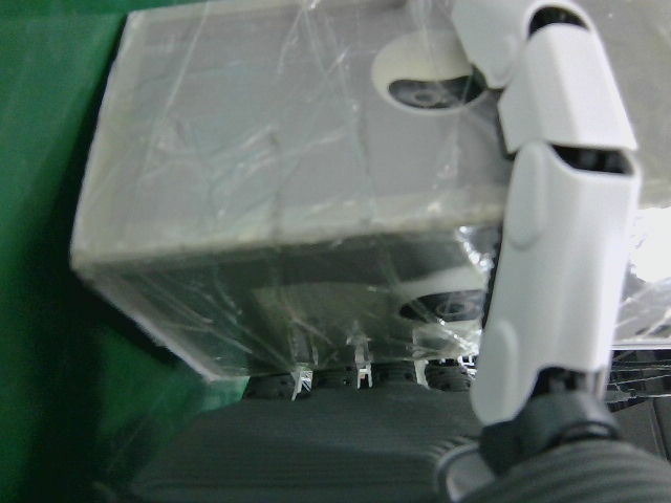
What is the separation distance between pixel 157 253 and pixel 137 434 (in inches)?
3.09

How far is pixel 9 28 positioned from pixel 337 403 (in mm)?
102

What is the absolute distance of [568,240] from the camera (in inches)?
2.93

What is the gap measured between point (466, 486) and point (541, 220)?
0.140ft

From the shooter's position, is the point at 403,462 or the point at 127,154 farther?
the point at 127,154

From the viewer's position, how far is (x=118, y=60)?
0.113 metres

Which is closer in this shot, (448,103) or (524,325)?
(524,325)

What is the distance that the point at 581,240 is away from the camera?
2.92 inches

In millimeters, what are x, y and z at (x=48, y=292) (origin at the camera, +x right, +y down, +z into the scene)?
(-65, 9, 109)

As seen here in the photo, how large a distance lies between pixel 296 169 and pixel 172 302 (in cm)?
4.0

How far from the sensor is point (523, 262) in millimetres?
78

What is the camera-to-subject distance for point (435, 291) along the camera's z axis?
10.8 cm

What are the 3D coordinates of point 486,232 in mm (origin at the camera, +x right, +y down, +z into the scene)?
(27, -4, 89)

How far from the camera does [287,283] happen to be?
0.102m

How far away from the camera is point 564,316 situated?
7.3 centimetres

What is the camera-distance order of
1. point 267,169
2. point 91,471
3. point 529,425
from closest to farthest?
point 529,425 → point 267,169 → point 91,471

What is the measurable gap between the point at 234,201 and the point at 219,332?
43 millimetres

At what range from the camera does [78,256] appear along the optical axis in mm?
91

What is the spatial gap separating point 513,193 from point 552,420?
3.7cm

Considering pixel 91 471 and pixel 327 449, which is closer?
pixel 327 449

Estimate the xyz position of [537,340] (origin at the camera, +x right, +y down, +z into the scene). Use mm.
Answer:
(31, 13, 74)

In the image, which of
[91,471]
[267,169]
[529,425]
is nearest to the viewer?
[529,425]

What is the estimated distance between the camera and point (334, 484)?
7.8cm
